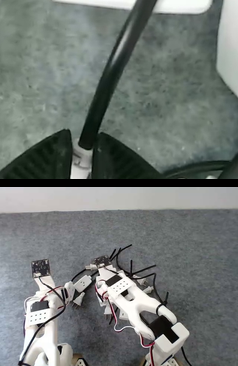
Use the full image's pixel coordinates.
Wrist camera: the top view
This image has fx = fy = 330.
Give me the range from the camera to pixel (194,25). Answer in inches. About 4.7 in from the camera.
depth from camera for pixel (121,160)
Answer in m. I'd say 0.112 m.
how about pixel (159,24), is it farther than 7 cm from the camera Yes.
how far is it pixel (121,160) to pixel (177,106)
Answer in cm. About 3.2 cm apart.
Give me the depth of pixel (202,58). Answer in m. Approximately 0.124 m.
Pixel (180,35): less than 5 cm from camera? No.
